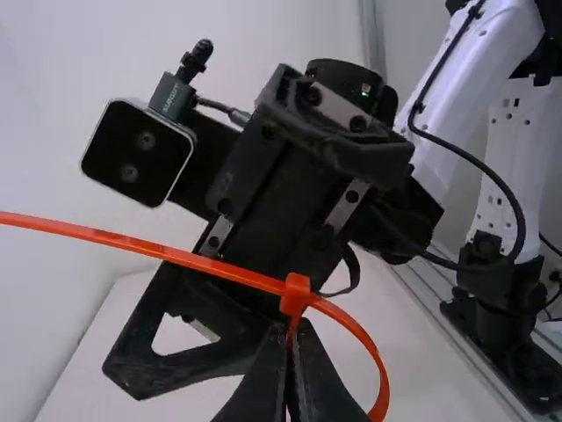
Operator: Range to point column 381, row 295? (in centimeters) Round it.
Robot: 68 centimeters from the camera.
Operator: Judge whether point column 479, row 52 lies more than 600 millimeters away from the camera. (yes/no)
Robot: No
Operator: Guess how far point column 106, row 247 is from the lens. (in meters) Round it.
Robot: 0.93 meters from the camera.
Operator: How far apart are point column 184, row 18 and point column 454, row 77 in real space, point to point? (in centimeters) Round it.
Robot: It's about 68 centimeters.
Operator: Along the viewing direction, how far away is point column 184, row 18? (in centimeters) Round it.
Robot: 75 centimeters or so.
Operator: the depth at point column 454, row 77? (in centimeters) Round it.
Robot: I'd say 28 centimeters.
